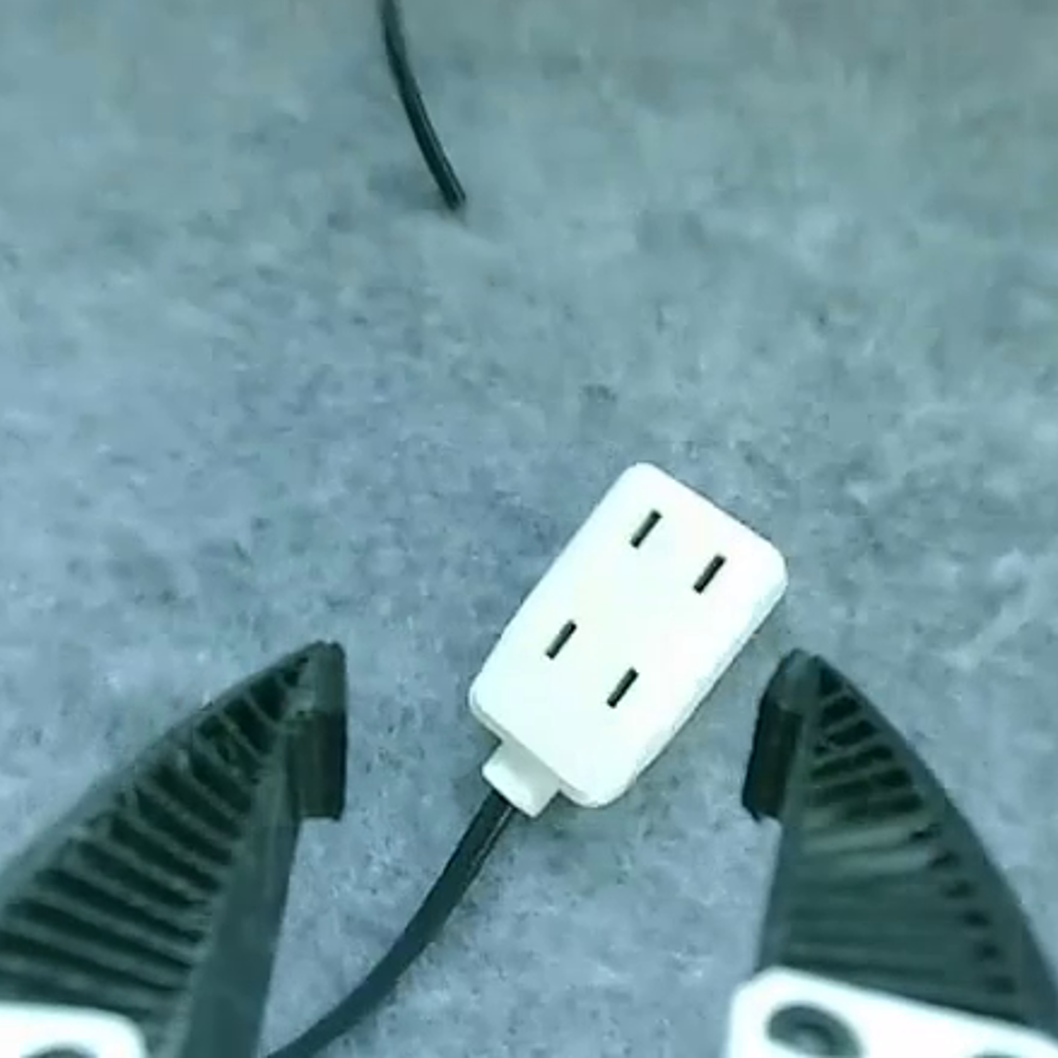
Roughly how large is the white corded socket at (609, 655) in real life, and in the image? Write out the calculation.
Physical span ≈ 5.6 cm
Edge pixels: (504, 794), (719, 512)
Span in the image = √((719 - 504)² + (794 - 512)²) = 355 px
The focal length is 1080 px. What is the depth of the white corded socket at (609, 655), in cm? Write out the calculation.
Depth = focal length × physical span / span in the image = 1080 × 5.6 / 355 = 17.0 cm
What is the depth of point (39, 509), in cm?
22.6
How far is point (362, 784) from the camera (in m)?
0.191
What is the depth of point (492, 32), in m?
0.236
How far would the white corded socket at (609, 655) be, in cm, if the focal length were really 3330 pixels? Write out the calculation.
Depth = focal length × physical span / span in the image = 3330 × 5.6 / 355 = 52.5 cm
